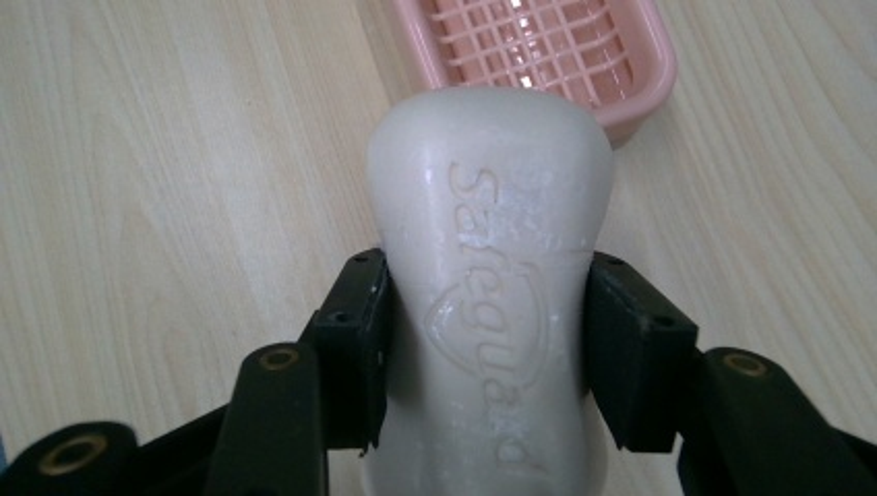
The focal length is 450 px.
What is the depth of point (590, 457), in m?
0.073
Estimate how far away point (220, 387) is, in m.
0.174
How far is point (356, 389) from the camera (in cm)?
6.8
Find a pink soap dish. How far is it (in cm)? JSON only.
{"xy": [559, 48], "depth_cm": 17.2}
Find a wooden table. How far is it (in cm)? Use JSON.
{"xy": [156, 156], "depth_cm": 18.3}
